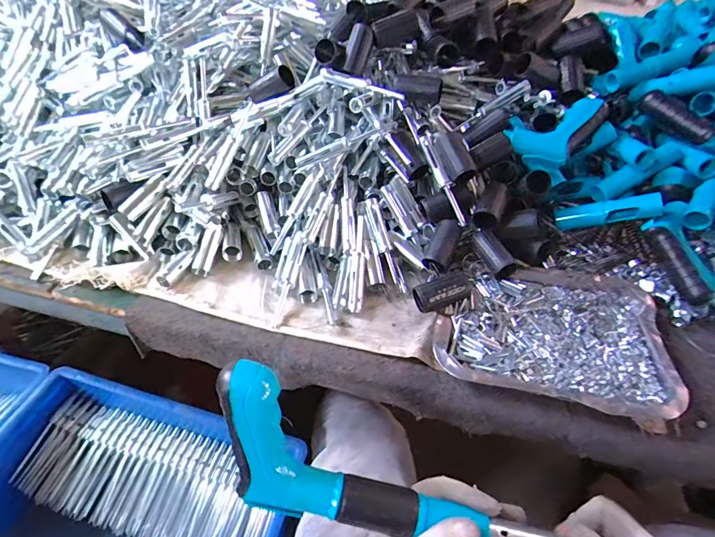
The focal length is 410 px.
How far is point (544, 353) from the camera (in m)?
0.475
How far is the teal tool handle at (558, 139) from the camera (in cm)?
57.5
